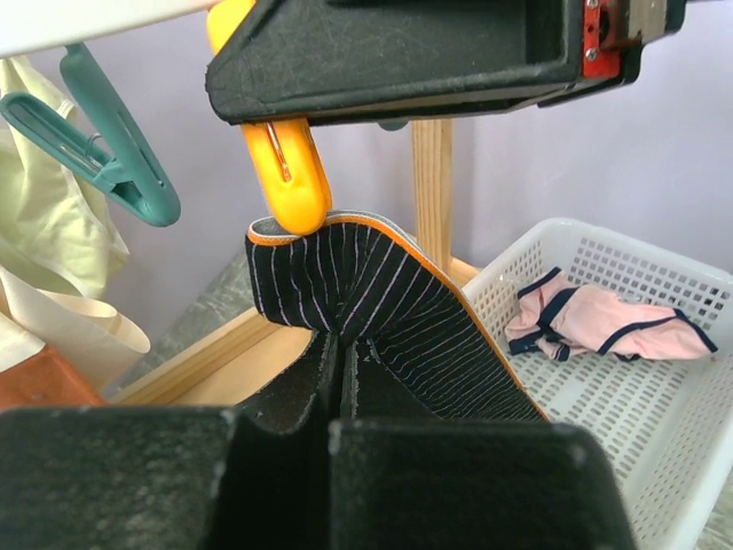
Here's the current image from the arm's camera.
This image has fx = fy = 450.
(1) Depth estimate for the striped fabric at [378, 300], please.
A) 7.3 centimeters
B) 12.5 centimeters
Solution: B
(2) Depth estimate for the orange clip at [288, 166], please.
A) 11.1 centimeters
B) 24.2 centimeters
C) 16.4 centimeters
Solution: A
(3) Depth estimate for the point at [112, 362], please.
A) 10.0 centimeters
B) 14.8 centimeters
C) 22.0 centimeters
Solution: C
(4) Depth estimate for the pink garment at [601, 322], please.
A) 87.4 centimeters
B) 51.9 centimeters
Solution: B
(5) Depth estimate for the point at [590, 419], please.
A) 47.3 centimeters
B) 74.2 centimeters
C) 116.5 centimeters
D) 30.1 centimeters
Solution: A
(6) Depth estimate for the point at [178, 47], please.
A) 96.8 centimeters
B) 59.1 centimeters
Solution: B
